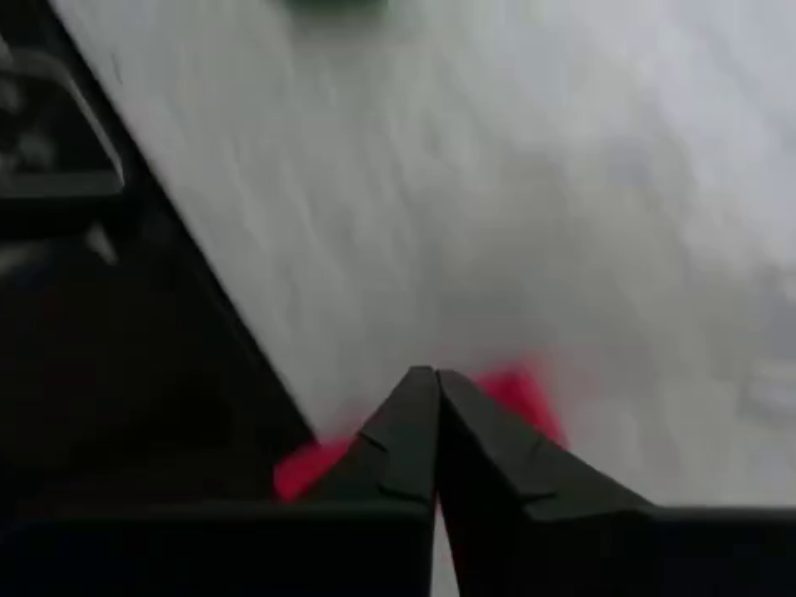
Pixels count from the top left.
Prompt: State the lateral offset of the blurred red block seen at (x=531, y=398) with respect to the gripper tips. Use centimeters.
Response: 2.5 to the right

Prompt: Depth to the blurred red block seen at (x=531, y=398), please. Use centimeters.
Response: 13.6

